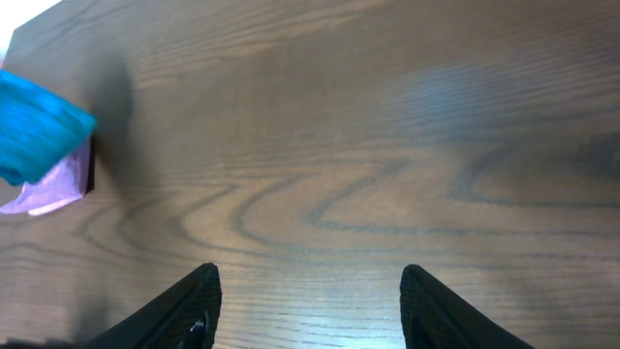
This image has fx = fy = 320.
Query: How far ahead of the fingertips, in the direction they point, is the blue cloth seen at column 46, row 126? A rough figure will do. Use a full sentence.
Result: The approach depth from the fingertips to the blue cloth seen at column 46, row 126 is about 30 cm.
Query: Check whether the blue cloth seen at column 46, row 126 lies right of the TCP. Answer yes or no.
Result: No.
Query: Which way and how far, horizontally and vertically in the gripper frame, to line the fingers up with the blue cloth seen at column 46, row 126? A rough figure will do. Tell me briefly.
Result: Shift 33 cm to the left and 4 cm down.
